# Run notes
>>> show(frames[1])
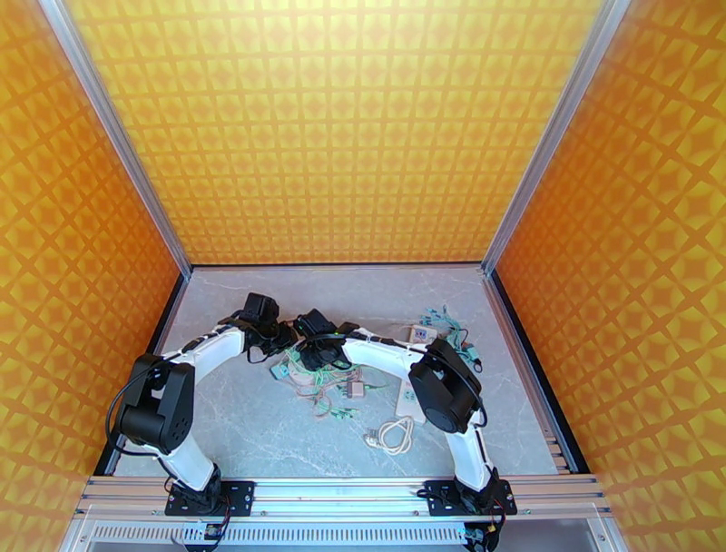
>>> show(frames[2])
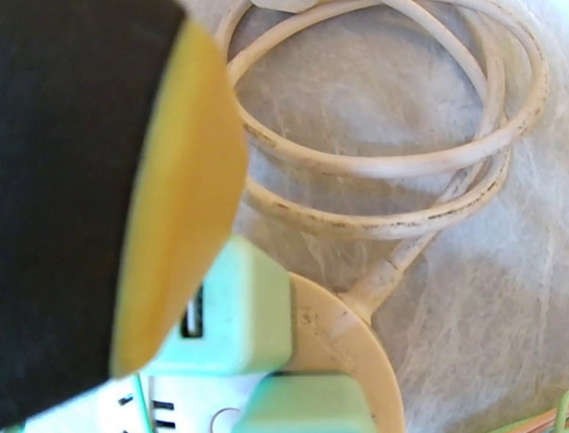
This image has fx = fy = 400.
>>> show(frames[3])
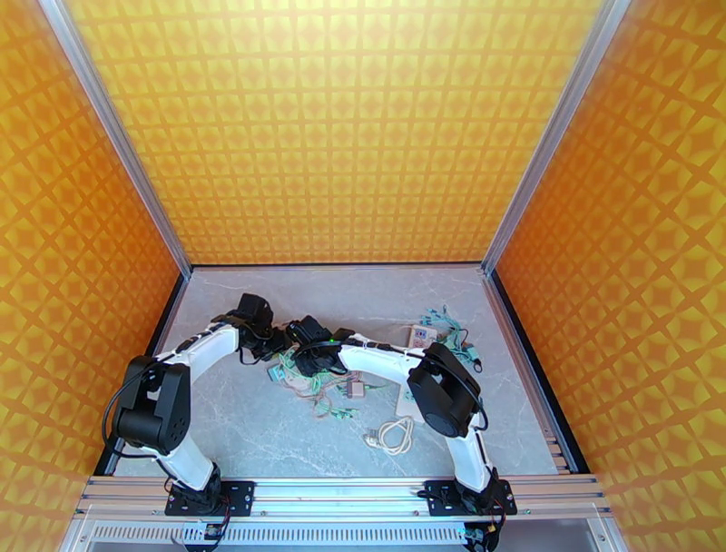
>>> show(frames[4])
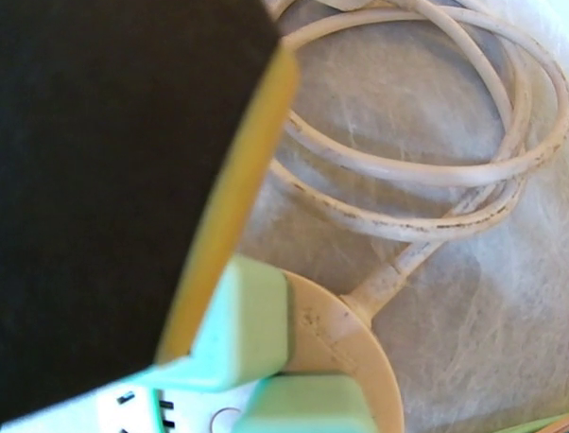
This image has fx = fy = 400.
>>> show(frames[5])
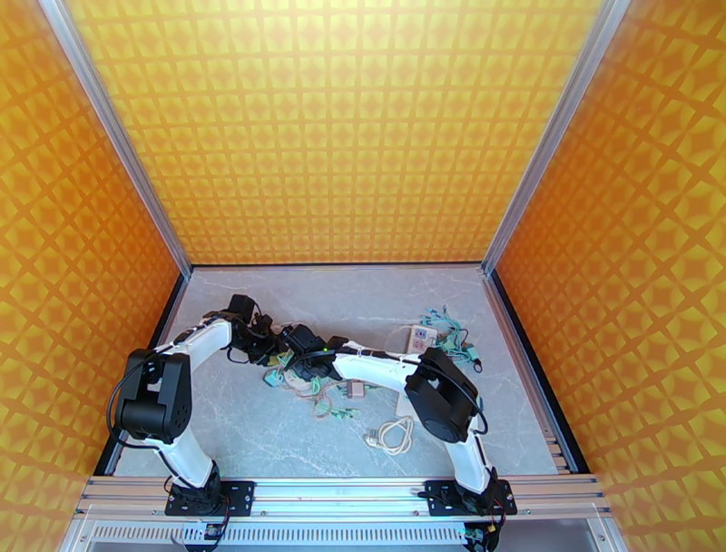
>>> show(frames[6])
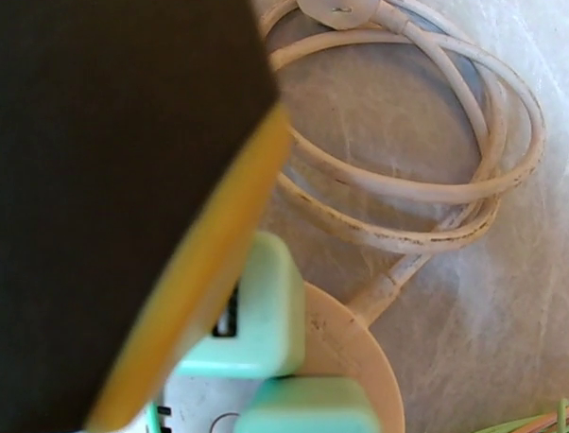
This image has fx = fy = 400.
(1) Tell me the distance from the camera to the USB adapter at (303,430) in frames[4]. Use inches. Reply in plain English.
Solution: In camera coordinates, the USB adapter at (303,430) in frames[4] has a depth of 2.2 inches.
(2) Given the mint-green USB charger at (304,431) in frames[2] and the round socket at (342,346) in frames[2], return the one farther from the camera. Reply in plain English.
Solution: Comparing how far the mint-green USB charger at (304,431) in frames[2] and the round socket at (342,346) in frames[2] are from the camera, the farther is the round socket.
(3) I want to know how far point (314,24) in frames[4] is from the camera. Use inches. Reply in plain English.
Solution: The picture puts point (314,24) in frames[4] at a depth of 6.1 inches.
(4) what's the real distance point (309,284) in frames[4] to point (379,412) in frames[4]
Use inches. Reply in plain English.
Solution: As the crow flies, point (309,284) in frames[4] to point (379,412) in frames[4] is 1.6 inches.
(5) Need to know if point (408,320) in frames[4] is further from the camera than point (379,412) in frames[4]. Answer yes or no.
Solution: yes
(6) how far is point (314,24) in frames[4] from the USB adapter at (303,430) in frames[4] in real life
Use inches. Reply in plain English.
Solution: distance from the USB adapter at (303,430) in frames[4] to point (314,24) in frames[4] is roughly 6.0 inches
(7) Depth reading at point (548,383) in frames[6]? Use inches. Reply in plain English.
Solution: Point (548,383) in frames[6] sits 5.4 inches from the camera.
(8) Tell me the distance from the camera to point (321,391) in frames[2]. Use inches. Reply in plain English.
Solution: The z-distance from the camera to point (321,391) in frames[2] is 3.0 inches.
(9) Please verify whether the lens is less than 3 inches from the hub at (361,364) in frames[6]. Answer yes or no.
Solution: no
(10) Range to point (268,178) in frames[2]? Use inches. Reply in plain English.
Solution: Point (268,178) in frames[2] is at a depth of 5.8 inches.
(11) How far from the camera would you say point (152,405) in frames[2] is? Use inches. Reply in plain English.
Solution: Measured from the camera, point (152,405) in frames[2] is 4.2 inches away.
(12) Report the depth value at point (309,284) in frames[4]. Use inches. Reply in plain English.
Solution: Point (309,284) in frames[4] lies at roughly 4.1 inches from the camera.
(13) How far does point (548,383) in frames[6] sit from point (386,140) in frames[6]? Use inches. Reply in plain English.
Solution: From point (386,140) in frames[6] to point (548,383) in frames[6] it is 5.1 inches.
